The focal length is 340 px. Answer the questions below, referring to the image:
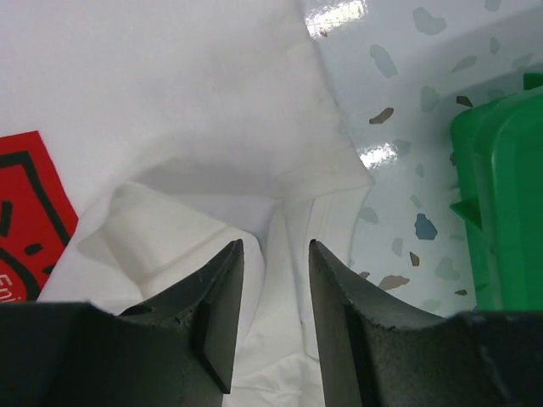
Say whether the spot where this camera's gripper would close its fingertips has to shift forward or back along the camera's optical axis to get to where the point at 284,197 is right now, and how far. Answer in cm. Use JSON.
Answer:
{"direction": "forward", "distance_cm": 5.0}

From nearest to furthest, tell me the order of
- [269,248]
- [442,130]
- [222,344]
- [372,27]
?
[222,344], [372,27], [442,130], [269,248]

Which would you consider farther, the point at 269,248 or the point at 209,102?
the point at 269,248

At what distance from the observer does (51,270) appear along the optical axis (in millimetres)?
216

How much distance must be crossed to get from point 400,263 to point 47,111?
0.23 m

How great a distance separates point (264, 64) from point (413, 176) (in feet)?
0.35

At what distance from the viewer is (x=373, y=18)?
16.3 cm

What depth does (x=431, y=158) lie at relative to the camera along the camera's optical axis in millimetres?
193

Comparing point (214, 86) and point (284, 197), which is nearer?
point (214, 86)

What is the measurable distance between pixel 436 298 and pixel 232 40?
0.21m

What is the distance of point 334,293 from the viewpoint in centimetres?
8.7

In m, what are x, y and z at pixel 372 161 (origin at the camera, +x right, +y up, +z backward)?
(0.054, 0.027, -0.193)

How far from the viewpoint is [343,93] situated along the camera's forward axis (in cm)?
17.7

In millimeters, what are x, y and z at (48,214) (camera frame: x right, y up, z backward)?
(-139, -4, -200)

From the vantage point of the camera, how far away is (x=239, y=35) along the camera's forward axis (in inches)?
6.48

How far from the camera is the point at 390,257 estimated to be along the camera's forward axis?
21.9 cm

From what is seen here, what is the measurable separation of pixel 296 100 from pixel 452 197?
112 mm

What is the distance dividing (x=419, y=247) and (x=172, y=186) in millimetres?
160

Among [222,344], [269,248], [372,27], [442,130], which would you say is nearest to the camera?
[222,344]

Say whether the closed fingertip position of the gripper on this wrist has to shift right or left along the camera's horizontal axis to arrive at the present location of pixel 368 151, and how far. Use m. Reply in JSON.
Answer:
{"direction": "right", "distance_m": 0.053}

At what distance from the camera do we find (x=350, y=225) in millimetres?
208

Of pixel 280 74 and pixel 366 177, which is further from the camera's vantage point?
pixel 366 177

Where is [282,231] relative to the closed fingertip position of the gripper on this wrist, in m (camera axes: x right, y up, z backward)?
(0.004, 0.004, -0.059)

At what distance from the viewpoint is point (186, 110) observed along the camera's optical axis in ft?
0.58

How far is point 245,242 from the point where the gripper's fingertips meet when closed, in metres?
0.06

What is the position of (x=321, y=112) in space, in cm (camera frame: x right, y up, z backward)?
(2.3, 5.2, -18.0)

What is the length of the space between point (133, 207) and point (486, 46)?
21.3 cm
